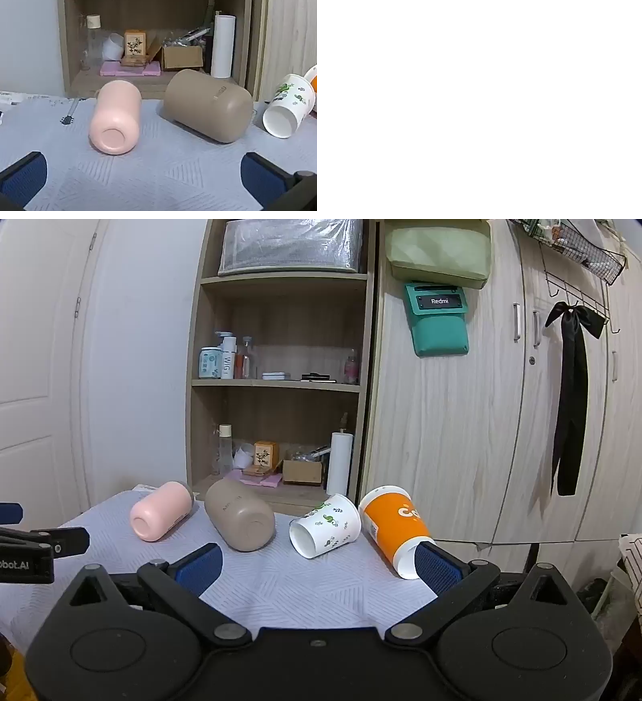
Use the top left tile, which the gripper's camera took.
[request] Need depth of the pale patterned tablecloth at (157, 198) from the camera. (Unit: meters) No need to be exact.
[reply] 0.29 m
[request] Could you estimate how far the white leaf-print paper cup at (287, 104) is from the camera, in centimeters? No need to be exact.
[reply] 37 cm
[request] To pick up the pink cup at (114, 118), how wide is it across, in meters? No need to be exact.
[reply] 0.06 m
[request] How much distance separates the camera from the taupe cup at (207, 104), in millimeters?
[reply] 366 mm
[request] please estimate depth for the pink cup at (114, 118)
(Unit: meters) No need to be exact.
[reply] 0.34 m
